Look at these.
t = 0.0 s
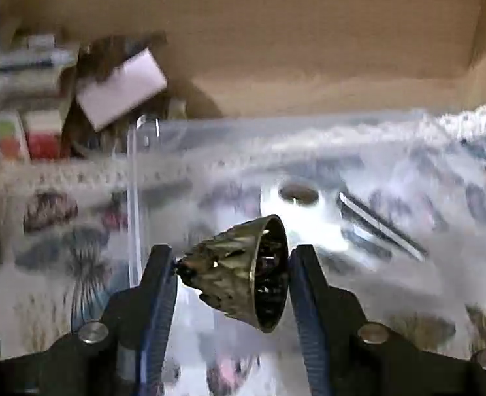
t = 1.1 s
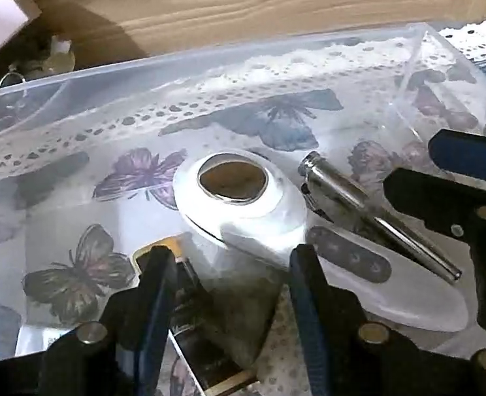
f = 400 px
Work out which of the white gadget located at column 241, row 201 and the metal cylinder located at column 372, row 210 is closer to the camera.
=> the white gadget
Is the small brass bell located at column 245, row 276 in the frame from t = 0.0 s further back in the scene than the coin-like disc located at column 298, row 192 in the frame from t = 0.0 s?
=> no
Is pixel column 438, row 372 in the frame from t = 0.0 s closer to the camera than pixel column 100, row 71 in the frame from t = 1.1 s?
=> yes
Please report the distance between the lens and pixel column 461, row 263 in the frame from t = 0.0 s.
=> 29.3 cm
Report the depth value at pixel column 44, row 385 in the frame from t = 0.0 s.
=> 6.2 cm
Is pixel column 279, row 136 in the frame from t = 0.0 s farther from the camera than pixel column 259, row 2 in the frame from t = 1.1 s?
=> yes
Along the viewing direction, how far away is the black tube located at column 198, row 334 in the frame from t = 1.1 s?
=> 15.8 cm
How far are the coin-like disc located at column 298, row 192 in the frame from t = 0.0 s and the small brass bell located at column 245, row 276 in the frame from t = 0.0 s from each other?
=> 18.2 cm
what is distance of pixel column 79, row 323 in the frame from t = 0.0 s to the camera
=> 23.5 cm
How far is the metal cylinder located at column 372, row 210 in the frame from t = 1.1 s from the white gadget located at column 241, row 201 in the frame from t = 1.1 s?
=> 7.5 cm
